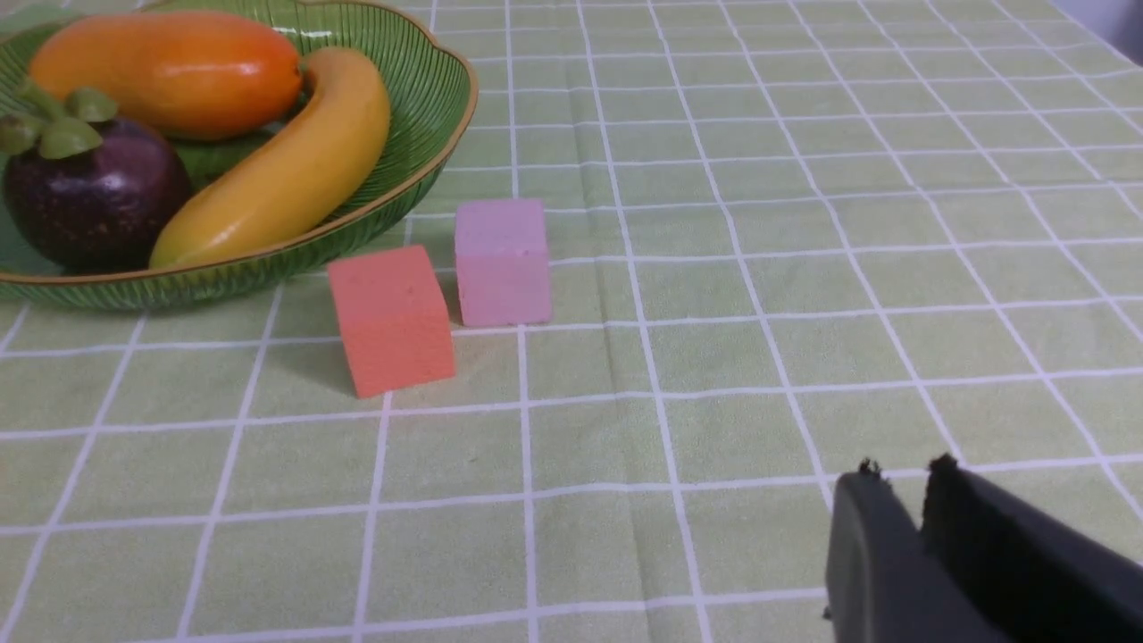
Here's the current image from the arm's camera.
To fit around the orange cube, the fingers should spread 3 cm.
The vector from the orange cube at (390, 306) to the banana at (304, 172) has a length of 10 cm.
